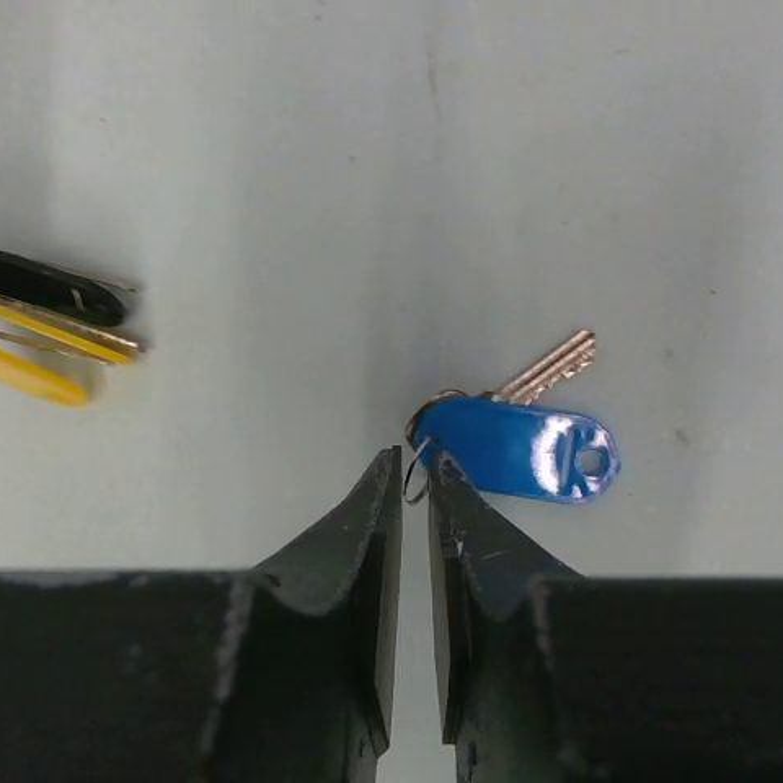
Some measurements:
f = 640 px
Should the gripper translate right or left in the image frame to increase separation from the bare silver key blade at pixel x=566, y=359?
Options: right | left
left
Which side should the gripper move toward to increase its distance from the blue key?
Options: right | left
left
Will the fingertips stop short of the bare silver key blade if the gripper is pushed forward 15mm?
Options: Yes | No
Yes
